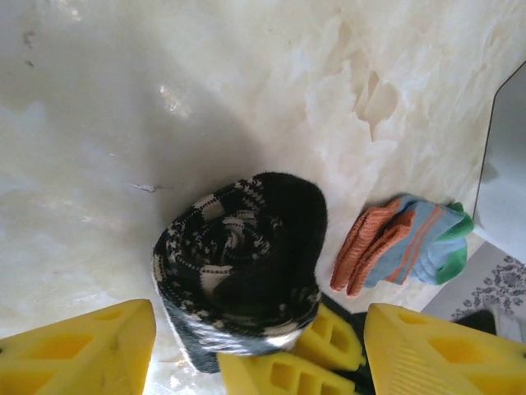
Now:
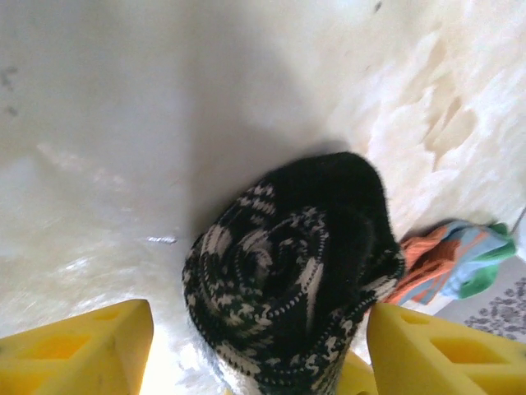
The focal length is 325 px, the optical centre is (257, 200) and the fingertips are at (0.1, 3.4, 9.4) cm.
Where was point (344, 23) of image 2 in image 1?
[262, 4]
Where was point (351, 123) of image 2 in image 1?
[286, 88]
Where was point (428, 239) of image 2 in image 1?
[384, 208]
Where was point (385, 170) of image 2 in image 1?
[327, 137]
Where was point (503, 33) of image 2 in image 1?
[395, 17]
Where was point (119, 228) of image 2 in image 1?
[108, 172]
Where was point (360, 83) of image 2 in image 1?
[286, 54]
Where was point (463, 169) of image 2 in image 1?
[400, 141]
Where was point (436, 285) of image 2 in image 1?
[406, 264]
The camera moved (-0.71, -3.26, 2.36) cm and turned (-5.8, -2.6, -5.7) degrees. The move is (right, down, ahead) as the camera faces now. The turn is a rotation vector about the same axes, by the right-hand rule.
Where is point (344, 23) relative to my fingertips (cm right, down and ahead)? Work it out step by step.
Match in image 1: (262, 4)
Lens distortion: small
Corrected for the turn = (262, 4) rotated by (5.8, 2.6, 5.7) degrees = (300, -42)
Disparity in y = -42 - 23 = -65 px
Pixels from centre = -42 - 200 = -242 px
Depth = (focal length × move down - pixels from centre × move ahead) / disparity = (325 × (-3.26) - (-242) × 2.36) / (-65) = (-1059.5 - (-571.12)) / (-65) = -488.38 / (-65) = 7.5 cm
Right of the camera = (x - centre x) × depth / focal length = (344 - 257) × 7.5 / 325 = 2.0 cm
Down from the camera = (y - centre y) × depth / focal length = (23 - 200) × 7.5 / 325 = -4.1 cm
From the fingertips = (right, down, depth) - fingertips = (2.0, -4.1, 7.5) - (0.1, 3.4, 9.4) = (1.9, -7.5, -1.9) cm
Between the fingers? no
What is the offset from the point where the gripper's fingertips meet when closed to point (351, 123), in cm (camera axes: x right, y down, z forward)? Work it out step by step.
Match in image 1: (286, 88)
Lens distortion: small
Corrected for the turn = (286, 88) rotated by (5.8, 2.6, 5.7) degrees = (316, 53)
Disparity in y = 53 - 123 = -70 px
Pixels from centre = 53 - 200 = -147 px
Depth = (focal length × move down - pixels from centre × move ahead) / disparity = (325 × (-3.26) - (-147) × 2.36) / (-70) = (-1059.5 - (-346.92)) / (-70) = -712.58 / (-70) = 10.2 cm
Right of the camera = (x - centre x) × depth / focal length = (351 - 257) × 10.2 / 325 = 3.0 cm
Down from the camera = (y - centre y) × depth / focal length = (123 - 200) × 10.2 / 325 = -2.4 cm
From the fingertips = (right, down, depth) - fingertips = (3.0, -2.4, 10.2) - (0.1, 3.4, 9.4) = (2.9, -5.8, 0.8) cm
Between the fingers? no
